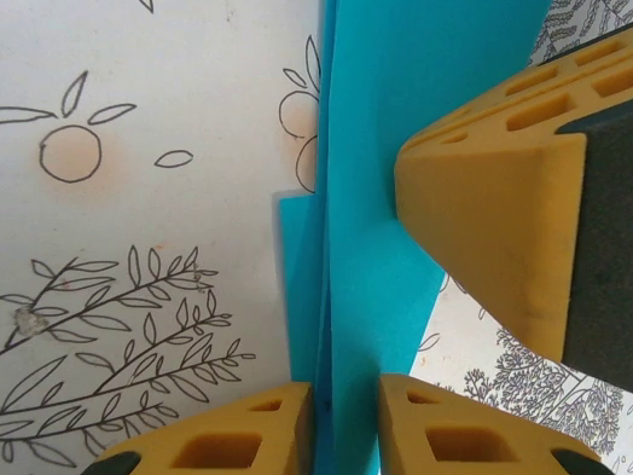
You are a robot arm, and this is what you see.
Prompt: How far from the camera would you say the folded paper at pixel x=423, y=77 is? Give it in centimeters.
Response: 9.5 centimeters

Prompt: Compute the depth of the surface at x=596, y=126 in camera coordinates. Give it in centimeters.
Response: 5.5 centimeters

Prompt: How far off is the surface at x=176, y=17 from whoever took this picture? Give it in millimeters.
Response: 75 millimeters

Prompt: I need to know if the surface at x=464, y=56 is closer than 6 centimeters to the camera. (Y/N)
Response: N

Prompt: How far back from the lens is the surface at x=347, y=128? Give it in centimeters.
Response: 9.0 centimeters

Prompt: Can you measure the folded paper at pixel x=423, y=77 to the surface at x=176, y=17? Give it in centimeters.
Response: 4.8 centimeters

